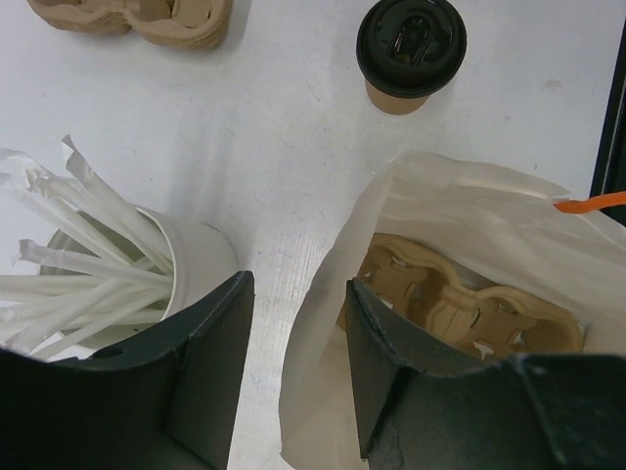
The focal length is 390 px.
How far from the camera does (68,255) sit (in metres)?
0.22

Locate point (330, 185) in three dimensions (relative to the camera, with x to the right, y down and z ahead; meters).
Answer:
(0.020, -0.057, 0.406)

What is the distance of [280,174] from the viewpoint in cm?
41.1

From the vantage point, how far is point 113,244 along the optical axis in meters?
0.28

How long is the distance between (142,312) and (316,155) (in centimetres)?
22.9

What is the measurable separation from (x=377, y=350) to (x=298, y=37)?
0.41 meters

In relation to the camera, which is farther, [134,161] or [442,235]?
[134,161]

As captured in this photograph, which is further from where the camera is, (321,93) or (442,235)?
(321,93)

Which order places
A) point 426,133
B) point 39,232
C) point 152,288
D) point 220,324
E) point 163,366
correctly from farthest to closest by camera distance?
point 39,232 > point 426,133 > point 152,288 > point 220,324 > point 163,366

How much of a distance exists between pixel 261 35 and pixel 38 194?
296 millimetres

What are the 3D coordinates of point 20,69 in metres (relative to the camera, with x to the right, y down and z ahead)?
(-0.340, -0.199, 0.444)

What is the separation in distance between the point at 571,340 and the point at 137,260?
36.9cm

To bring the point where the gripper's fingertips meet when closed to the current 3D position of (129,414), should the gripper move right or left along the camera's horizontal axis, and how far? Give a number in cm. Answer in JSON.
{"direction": "left", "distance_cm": 2.2}

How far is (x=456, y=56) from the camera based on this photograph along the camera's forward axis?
1.001 feet

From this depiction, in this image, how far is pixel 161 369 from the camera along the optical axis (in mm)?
68

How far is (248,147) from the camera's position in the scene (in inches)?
16.37

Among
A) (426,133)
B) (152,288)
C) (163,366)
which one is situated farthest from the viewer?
(426,133)

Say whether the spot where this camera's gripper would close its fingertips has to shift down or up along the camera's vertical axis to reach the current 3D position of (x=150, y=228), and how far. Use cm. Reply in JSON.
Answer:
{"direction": "up", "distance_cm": 2.5}

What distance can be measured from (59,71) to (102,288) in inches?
12.49

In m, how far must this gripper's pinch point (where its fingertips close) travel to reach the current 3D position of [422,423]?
0.10

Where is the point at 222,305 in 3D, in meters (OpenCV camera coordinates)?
(-0.025, 0.019, 0.111)

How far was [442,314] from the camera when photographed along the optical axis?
0.35 metres

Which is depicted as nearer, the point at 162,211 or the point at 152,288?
the point at 152,288

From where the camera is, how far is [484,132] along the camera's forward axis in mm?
394

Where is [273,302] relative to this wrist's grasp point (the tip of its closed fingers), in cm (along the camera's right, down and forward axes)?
(-3.4, 4.9, 25.6)

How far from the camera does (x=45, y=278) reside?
259mm

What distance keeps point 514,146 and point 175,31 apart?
356 mm
